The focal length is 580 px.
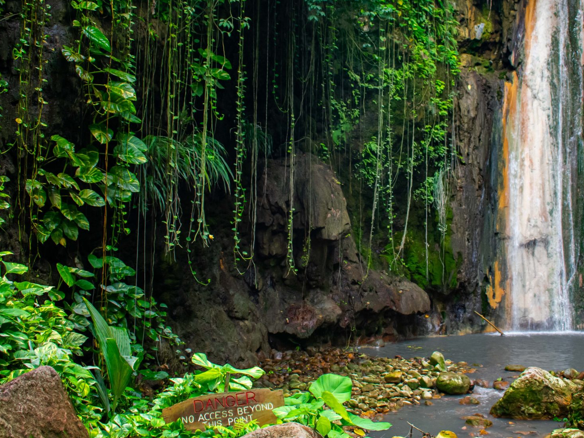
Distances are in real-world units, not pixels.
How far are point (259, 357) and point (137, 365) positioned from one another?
8.36ft

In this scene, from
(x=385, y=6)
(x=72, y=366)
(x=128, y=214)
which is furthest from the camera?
(x=385, y=6)

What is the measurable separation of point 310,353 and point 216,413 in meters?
4.74

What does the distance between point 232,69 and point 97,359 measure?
4125 millimetres

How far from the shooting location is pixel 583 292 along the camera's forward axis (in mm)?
9736

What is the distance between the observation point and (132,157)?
4652mm

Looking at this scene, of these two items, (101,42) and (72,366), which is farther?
(101,42)

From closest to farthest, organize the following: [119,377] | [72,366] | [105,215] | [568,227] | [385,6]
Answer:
[72,366] → [119,377] → [105,215] → [385,6] → [568,227]

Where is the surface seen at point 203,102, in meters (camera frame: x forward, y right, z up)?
(6.57, -0.99, 1.33)

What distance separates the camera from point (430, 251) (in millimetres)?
9584

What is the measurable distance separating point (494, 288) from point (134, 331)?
7.04 m

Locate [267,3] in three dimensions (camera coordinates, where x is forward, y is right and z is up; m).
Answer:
(7.14, -0.31, 2.71)

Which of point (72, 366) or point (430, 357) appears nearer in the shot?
point (72, 366)

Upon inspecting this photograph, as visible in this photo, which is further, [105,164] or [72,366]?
[105,164]

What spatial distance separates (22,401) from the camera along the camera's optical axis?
2.31 m

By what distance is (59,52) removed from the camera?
4.51 meters

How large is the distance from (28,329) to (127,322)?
236 cm

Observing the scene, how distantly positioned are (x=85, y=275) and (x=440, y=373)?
158 inches

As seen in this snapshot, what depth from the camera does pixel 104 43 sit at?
4.52 meters

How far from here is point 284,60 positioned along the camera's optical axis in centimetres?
742

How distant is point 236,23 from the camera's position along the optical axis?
22.9 feet

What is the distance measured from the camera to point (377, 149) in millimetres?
8451

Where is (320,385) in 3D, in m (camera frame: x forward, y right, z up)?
(2.89, 0.14, -0.81)
